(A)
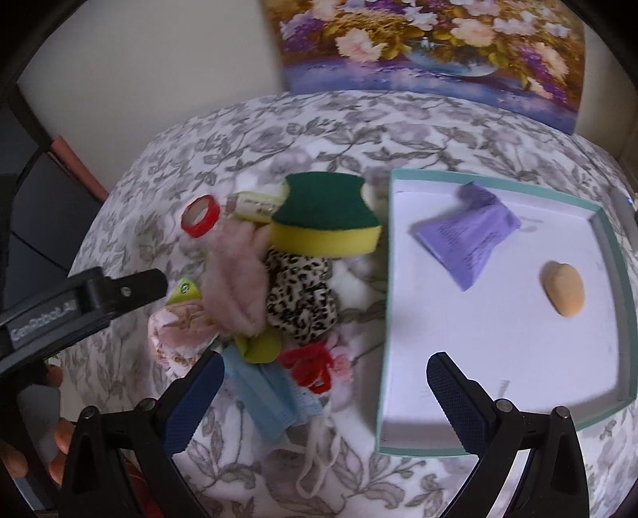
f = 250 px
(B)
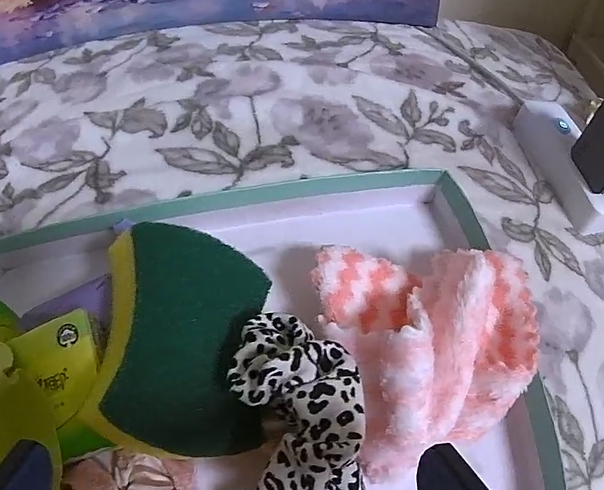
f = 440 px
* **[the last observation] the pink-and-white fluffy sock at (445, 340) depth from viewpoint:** 184 mm
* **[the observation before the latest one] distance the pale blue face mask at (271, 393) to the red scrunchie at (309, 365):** 38 mm
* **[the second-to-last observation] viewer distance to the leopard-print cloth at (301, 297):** 165 mm
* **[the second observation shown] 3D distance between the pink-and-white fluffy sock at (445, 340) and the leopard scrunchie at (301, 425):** 77 mm
